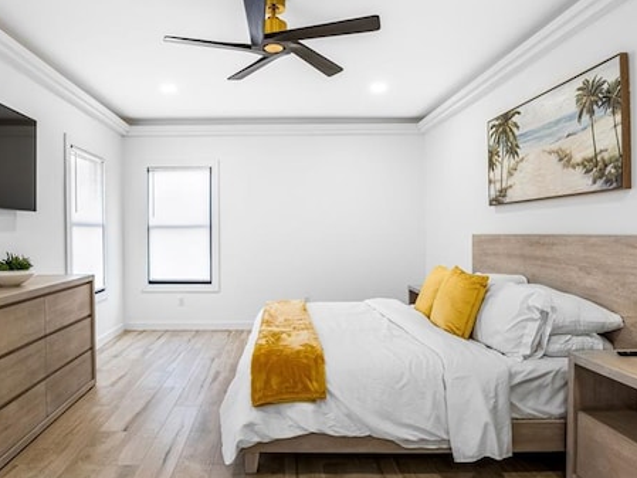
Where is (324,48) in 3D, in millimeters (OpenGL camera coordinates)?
(35, 1455, -3386)

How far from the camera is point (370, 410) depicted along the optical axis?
7.57 feet

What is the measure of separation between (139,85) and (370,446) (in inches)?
142

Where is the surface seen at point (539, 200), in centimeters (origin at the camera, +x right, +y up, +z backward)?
(158, 28, -336)

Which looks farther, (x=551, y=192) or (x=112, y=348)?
(x=112, y=348)

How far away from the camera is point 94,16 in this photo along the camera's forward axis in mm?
2704

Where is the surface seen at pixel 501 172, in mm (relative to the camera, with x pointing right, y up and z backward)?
(1502, 557, -3835)

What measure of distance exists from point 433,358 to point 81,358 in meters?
2.57

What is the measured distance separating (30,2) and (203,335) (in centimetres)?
380

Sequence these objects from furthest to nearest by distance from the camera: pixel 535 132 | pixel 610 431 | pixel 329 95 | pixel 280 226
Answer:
pixel 280 226, pixel 329 95, pixel 535 132, pixel 610 431

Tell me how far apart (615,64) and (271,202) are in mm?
3747

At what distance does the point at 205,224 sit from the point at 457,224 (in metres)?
3.00

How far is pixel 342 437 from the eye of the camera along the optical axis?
2326mm

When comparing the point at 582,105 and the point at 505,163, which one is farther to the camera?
the point at 505,163

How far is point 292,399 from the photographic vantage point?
2292mm

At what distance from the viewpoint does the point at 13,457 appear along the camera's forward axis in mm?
2358

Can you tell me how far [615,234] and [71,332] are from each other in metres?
3.55

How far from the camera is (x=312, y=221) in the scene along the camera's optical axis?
18.4 feet

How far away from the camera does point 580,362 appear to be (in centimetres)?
224

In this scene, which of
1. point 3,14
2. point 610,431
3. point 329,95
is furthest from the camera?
point 329,95

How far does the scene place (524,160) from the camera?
350 cm

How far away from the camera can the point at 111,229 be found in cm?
505

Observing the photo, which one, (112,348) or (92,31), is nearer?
(92,31)
